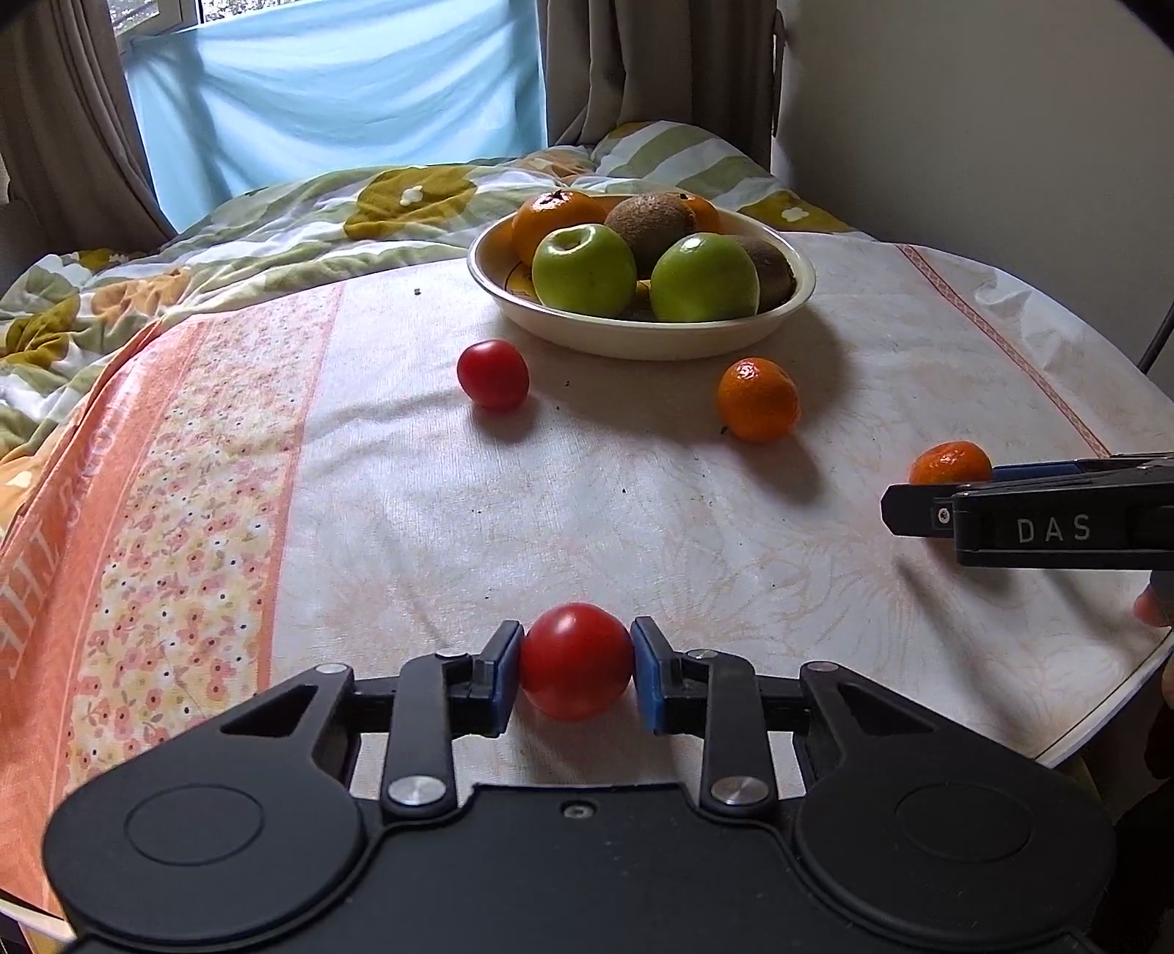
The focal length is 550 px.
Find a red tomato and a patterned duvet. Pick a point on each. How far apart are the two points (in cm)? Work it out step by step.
Red tomato: at (577, 660), depth ≈ 13.2 cm
Patterned duvet: at (257, 220), depth ≈ 94.7 cm
Difference across the image ≈ 99.5 cm
Depth difference = 94.7 - 13.2 = 81.5 cm
Straight-line distance = sqrt(difference across the image^2 + depth difference^2) = sqrt(99.5^2 + 81.5^2) = 128.6 cm
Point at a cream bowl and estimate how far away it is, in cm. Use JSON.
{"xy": [733, 340], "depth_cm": 24.9}
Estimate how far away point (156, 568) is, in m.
0.19
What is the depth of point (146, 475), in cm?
22.9
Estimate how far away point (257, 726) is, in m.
0.08
